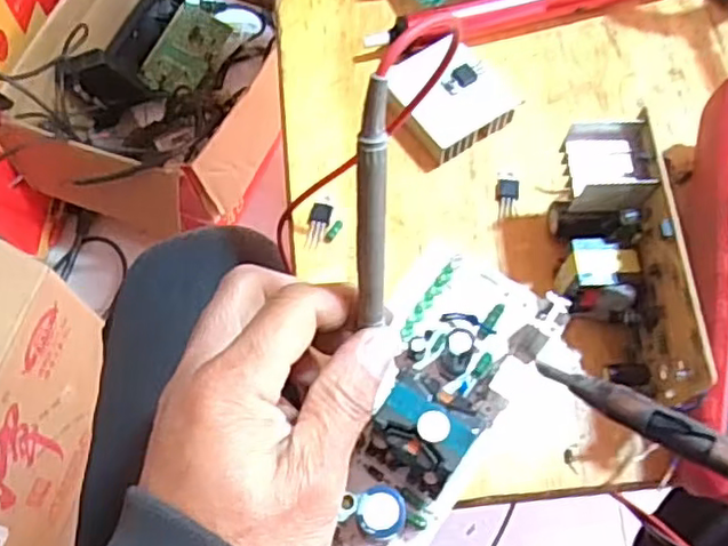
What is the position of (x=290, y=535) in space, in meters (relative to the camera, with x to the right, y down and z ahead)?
(-0.024, 0.086, 0.241)

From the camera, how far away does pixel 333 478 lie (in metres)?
0.250

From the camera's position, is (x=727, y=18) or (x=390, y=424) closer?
(x=390, y=424)

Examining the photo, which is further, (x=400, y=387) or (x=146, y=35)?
(x=146, y=35)

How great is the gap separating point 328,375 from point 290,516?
52 millimetres

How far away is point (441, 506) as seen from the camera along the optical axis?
11.70 inches

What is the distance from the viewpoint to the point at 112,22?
3.111 ft

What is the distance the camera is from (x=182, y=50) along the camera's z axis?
3.252 feet

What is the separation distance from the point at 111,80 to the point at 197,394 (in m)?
0.811

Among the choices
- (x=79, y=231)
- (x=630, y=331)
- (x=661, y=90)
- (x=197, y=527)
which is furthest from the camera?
(x=79, y=231)

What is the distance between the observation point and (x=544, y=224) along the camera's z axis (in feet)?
1.148

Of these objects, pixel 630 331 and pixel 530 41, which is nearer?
pixel 630 331

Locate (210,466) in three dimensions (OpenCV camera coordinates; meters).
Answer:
(-0.049, 0.062, 0.237)

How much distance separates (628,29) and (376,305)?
9.10 inches

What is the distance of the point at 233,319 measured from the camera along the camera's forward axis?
28.1 centimetres

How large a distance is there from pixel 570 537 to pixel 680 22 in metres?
0.570

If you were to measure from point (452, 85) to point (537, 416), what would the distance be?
16.4cm

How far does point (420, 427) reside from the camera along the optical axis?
0.272 metres

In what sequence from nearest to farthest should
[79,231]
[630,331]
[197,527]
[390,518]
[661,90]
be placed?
[197,527] < [390,518] < [630,331] < [661,90] < [79,231]

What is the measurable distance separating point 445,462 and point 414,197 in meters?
0.140

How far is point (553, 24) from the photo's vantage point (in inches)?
15.59

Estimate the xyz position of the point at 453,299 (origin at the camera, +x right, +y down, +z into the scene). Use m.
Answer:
(0.040, 0.012, 0.333)

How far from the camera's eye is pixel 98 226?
95.9cm
